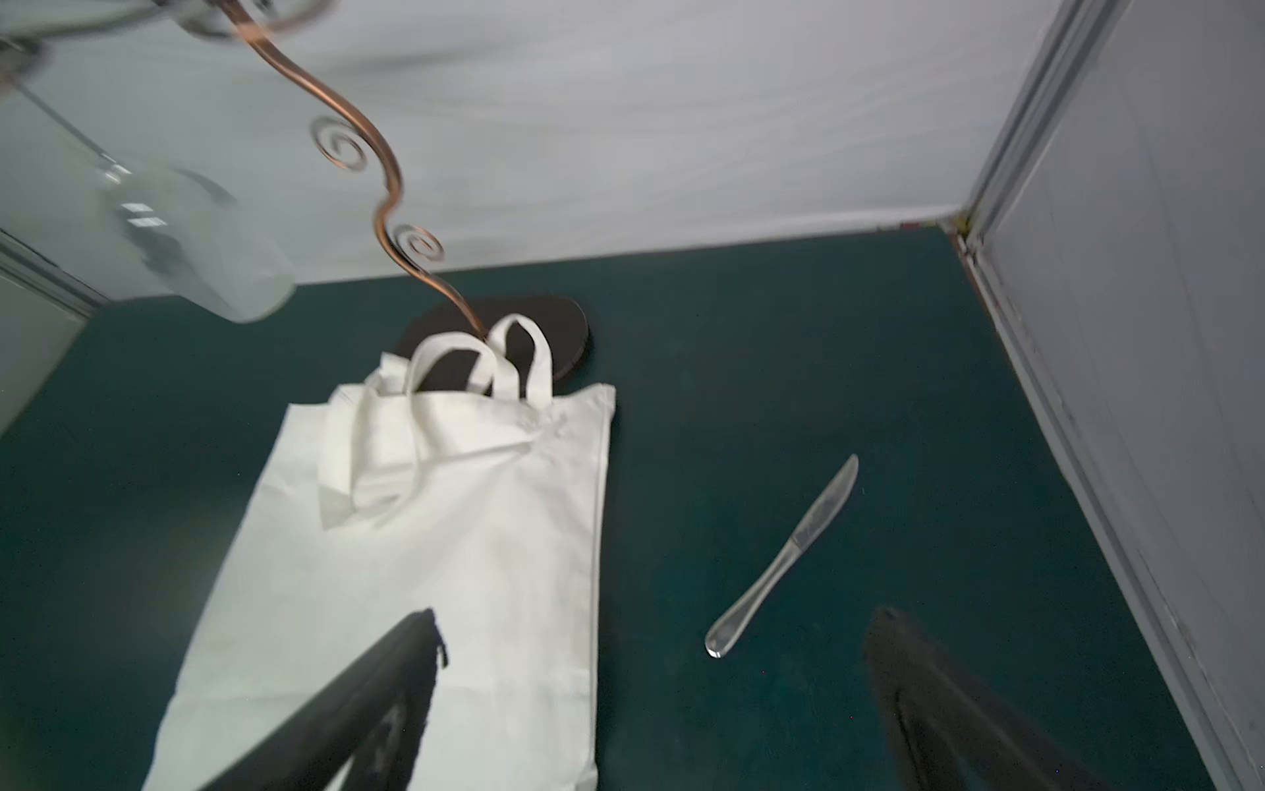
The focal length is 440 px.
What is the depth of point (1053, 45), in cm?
37.6
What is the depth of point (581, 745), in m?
0.31
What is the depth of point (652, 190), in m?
0.52
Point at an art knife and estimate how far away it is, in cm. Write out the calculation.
Pixel: (785, 554)
Endpoints: (708, 654), (858, 463)
Apparent size = sqrt((858 - 708)^2 + (654 - 463)^2) = 243 px
Real size: about 19.4 cm
Distance = focal length * real size / apparent size = 440 * 19.4 / 243 = 35.1 cm
